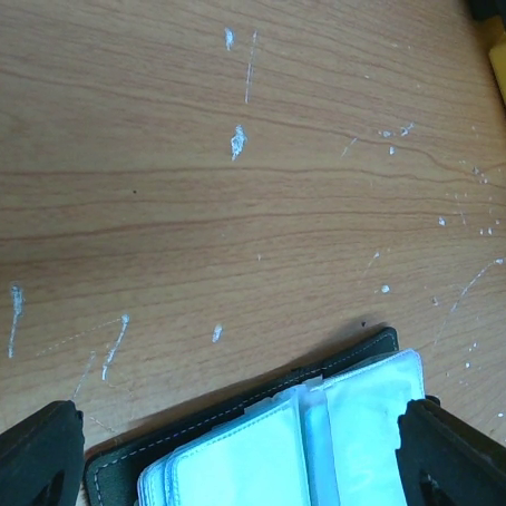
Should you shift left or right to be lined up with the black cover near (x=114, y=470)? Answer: left
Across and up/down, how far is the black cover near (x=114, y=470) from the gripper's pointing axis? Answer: left by 1.5 in / down by 1.5 in
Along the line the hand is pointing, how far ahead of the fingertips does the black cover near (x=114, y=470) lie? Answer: 0.8 in
